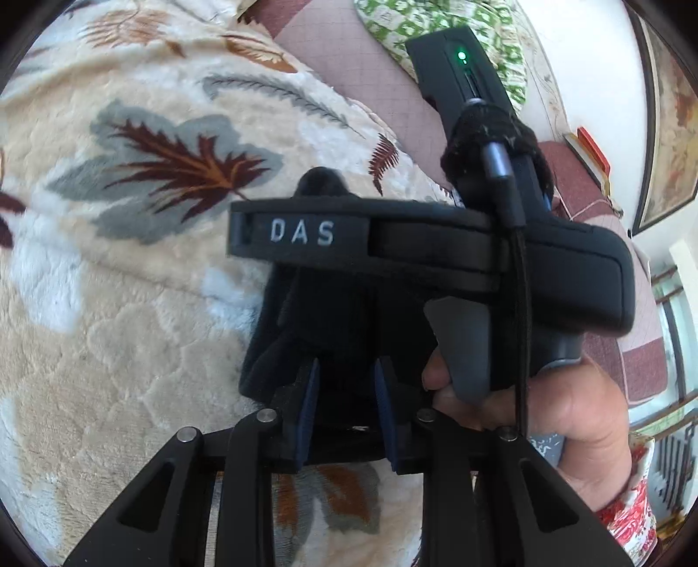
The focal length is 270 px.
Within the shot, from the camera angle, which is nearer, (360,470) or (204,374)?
(204,374)

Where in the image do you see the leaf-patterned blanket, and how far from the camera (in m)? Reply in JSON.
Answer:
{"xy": [144, 209], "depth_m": 0.104}

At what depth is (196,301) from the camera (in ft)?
0.377

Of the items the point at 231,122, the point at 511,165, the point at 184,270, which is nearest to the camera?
the point at 511,165

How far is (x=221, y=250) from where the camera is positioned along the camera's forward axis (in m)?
0.135

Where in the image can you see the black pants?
(331, 322)

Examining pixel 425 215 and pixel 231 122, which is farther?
pixel 231 122

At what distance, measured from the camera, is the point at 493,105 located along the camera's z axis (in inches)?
2.58

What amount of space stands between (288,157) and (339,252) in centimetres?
18.3

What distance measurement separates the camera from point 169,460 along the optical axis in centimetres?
5.1

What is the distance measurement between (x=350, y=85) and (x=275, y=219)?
504 millimetres

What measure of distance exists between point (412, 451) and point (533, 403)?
0.044 m

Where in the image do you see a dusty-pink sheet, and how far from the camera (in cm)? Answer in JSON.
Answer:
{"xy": [374, 78], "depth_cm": 39.7}

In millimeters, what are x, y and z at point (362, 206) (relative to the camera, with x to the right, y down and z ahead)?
(4, -24, 71)

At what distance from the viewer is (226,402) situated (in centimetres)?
10.8

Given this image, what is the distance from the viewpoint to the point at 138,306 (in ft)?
0.299

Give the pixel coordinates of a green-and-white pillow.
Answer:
(436, 22)

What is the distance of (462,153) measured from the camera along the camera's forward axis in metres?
0.072

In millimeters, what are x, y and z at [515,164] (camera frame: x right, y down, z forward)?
(52, -40, 64)

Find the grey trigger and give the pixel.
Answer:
(462, 349)

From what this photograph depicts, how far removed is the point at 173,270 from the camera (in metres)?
0.110

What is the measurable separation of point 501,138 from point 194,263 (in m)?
0.141
